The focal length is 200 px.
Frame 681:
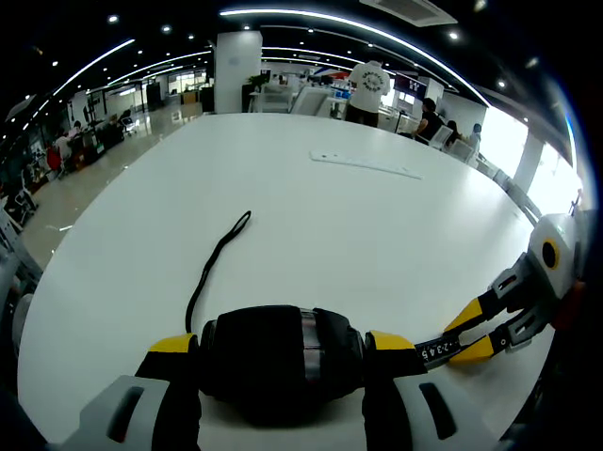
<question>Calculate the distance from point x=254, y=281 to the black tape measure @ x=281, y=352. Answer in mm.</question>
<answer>Best guess: 119 millimeters.</answer>
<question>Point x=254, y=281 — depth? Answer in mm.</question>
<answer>Close to 180 millimeters.</answer>
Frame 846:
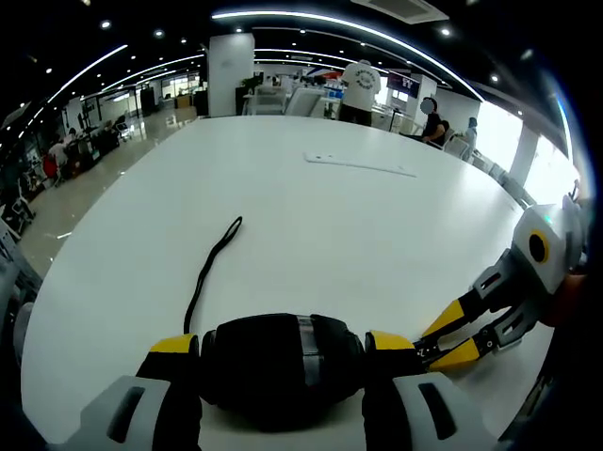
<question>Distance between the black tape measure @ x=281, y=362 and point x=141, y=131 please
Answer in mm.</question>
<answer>Close to 5309 millimeters.</answer>
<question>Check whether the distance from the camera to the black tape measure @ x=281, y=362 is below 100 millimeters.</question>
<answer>Yes.</answer>
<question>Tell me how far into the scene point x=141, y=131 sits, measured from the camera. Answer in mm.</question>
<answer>Looks like 3211 millimeters.</answer>
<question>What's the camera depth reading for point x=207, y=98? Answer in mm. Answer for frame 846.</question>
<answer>About 4011 millimeters from the camera.</answer>
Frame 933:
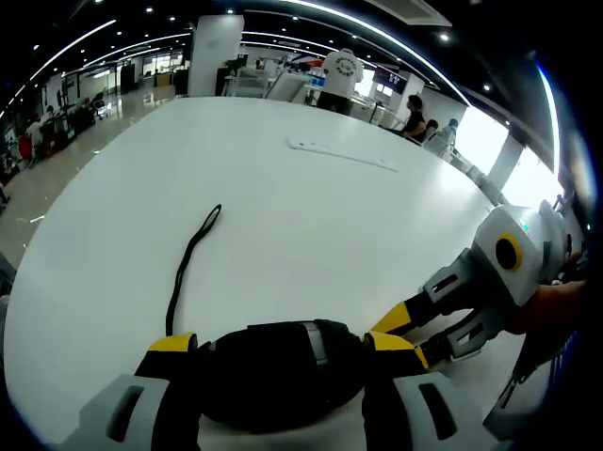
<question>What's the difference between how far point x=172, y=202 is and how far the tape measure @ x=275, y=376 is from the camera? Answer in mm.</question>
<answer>Approximately 149 millimeters.</answer>
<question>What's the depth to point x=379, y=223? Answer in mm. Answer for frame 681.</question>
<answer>Roughly 261 millimeters from the viewpoint.</answer>
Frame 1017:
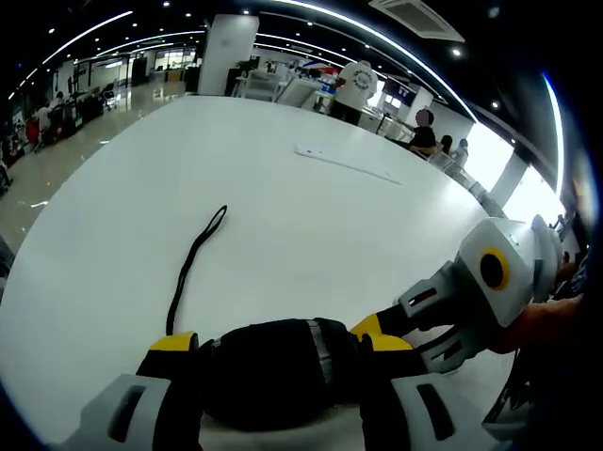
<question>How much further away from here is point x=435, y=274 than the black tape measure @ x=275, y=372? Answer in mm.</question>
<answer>About 78 millimeters.</answer>
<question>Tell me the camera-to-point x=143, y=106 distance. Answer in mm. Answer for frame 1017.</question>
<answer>Approximately 2334 millimeters.</answer>
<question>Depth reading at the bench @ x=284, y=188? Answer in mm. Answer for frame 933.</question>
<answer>The depth is 276 millimeters.</answer>
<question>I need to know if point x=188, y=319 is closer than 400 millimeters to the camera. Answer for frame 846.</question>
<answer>Yes.</answer>
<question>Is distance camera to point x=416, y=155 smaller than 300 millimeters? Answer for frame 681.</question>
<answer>No.</answer>
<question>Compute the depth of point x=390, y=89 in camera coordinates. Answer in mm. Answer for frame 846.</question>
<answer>It's 2549 millimeters away.</answer>
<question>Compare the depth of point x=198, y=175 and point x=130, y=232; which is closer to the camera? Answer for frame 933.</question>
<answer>The closer one is point x=130, y=232.</answer>
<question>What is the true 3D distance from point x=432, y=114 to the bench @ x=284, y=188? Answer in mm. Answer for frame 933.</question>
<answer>Somewhere around 5490 millimeters.</answer>
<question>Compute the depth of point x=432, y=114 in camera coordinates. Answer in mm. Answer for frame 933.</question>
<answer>The depth is 3315 millimeters.</answer>
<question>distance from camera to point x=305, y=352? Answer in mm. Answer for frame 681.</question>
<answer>It's 66 millimeters away.</answer>
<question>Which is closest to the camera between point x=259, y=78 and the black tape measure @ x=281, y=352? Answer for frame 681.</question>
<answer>Closer: the black tape measure @ x=281, y=352</answer>
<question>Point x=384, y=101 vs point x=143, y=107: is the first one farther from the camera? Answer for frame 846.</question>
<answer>No.</answer>
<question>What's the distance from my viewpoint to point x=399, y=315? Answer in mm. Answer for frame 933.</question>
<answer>It's roughly 141 millimeters from the lens.</answer>
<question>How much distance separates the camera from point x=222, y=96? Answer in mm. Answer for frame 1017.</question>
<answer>I'd say 669 millimeters.</answer>
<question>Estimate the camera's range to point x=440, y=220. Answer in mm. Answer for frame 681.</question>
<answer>292 millimeters.</answer>
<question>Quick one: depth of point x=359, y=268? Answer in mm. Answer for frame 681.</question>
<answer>Point x=359, y=268 sits about 200 millimeters away.</answer>
